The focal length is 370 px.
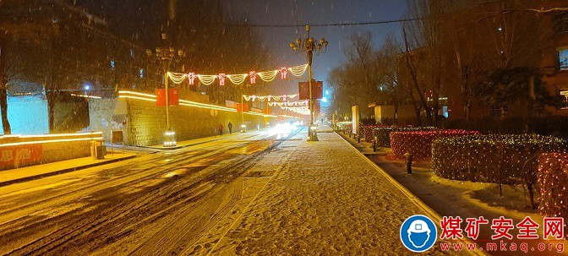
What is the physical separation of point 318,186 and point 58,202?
20.5 ft

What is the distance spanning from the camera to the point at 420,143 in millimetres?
14695

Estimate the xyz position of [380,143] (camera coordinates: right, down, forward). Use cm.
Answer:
(586, 92, 2245)

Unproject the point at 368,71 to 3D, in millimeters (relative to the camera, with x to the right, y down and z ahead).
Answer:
(9475, -6380, 41781)

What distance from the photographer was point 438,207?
7184 mm

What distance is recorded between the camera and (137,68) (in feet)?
174

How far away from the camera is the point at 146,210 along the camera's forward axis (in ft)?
24.4

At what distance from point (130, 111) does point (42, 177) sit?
12977 mm

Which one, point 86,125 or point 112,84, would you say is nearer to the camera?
point 86,125

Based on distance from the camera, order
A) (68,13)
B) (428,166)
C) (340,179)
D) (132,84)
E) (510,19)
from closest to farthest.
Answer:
(340,179), (428,166), (510,19), (68,13), (132,84)

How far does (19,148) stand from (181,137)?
1911cm

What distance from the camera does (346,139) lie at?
103 ft

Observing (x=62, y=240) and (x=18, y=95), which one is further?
(x=18, y=95)

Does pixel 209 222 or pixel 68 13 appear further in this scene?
pixel 68 13

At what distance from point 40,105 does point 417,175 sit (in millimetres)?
31401

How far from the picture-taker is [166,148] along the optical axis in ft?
84.1

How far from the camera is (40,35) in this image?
72.0 feet

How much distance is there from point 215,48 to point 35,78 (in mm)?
19657

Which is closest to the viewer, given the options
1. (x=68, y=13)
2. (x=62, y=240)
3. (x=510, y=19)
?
(x=62, y=240)

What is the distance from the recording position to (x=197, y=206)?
25.4ft

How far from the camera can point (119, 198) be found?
880 centimetres

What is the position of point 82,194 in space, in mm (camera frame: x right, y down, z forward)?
(-5258, 1741, 9672)

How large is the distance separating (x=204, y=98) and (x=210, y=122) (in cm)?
352
